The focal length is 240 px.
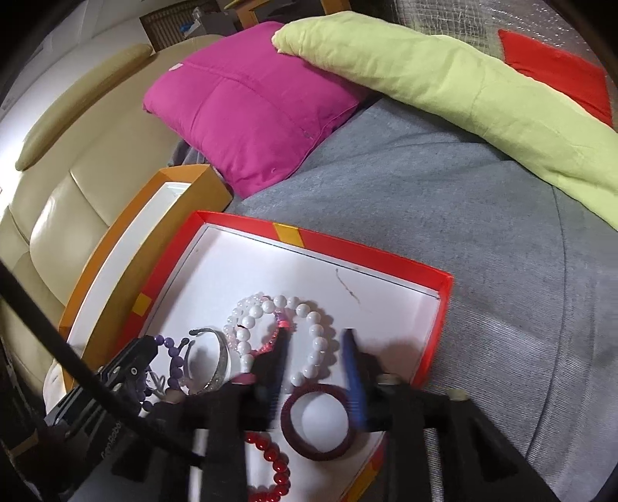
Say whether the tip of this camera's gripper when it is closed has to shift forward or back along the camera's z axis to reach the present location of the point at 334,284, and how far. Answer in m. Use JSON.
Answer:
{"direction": "forward", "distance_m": 0.044}

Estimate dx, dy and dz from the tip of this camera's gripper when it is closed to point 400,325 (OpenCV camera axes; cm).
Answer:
(5.5, -0.2, 1.4)

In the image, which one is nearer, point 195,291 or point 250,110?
point 195,291

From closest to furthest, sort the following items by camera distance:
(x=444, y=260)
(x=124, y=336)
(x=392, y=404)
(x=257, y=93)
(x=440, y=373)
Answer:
1. (x=392, y=404)
2. (x=440, y=373)
3. (x=444, y=260)
4. (x=124, y=336)
5. (x=257, y=93)

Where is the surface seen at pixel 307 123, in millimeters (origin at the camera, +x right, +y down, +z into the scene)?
(-8, -200, 275)

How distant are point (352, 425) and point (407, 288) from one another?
0.317 ft

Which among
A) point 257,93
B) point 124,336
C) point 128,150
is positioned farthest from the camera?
point 128,150

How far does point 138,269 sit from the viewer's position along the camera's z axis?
211 millimetres

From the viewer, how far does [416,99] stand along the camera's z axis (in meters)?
0.21

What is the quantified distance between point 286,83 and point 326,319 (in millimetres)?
312

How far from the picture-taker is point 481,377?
114mm

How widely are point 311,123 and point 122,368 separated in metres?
0.34

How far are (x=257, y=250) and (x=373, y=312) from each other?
0.393ft

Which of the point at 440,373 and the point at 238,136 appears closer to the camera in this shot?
the point at 440,373

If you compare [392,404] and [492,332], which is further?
[492,332]

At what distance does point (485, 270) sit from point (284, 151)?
257 mm

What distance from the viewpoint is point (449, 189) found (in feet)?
0.66

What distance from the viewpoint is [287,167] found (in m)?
0.28

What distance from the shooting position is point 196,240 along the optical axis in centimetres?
25.6

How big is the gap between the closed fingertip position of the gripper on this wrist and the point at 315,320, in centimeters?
3.3

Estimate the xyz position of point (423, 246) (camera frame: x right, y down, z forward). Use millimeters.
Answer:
(89, -21, 176)

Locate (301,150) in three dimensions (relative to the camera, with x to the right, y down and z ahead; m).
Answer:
(-0.015, -0.160, 0.282)

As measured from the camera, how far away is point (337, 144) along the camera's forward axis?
0.927 ft

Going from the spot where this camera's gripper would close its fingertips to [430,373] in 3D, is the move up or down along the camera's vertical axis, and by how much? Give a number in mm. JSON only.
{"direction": "down", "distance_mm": 27}

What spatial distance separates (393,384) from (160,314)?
0.813 ft

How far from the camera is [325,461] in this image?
4.36 inches

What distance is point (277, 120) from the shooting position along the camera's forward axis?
0.26m
